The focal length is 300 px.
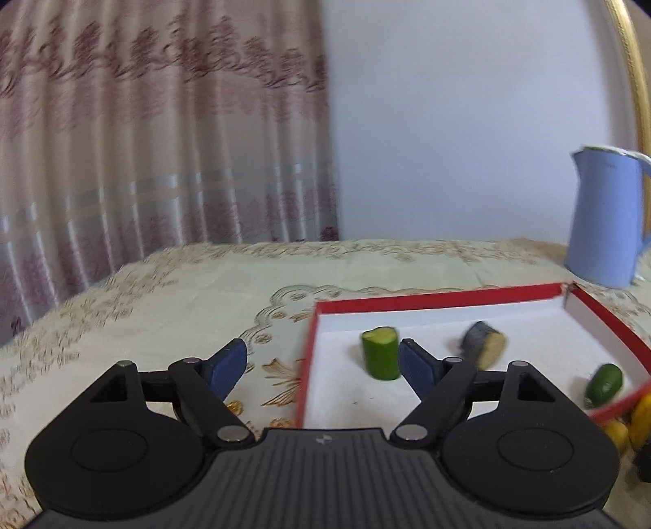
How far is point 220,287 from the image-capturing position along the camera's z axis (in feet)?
1.472

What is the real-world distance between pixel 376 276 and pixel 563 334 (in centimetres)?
27.7

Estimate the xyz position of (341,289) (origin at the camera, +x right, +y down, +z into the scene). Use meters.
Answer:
(0.024, 0.027, 0.415)

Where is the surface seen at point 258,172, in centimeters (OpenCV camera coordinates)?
(-23.0, -34.4, 102.2)

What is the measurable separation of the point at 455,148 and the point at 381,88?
38.9cm

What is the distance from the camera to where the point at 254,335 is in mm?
321

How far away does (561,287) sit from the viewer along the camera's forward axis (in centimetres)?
29.1

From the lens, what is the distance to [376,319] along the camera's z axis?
308 millimetres

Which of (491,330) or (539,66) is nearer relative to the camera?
(491,330)

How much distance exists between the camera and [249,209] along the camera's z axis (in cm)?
100.4

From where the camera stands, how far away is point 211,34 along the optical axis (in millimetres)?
731

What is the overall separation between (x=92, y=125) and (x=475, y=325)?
2.875 feet

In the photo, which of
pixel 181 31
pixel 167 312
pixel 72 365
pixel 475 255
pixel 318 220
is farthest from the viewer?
pixel 318 220

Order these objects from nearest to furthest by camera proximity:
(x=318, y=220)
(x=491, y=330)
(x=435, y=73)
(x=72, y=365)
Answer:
1. (x=491, y=330)
2. (x=72, y=365)
3. (x=435, y=73)
4. (x=318, y=220)

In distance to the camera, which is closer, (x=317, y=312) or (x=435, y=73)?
(x=317, y=312)

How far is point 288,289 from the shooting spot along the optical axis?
1.411ft

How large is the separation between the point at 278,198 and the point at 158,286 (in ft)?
2.516

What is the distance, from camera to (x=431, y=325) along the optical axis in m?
0.303

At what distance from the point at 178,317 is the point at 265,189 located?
79.8 centimetres

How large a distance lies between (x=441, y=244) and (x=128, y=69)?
984 millimetres

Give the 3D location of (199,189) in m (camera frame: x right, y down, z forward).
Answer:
(-0.397, -0.259, 0.901)

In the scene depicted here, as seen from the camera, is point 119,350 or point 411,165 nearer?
point 119,350

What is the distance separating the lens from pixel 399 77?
1.019m
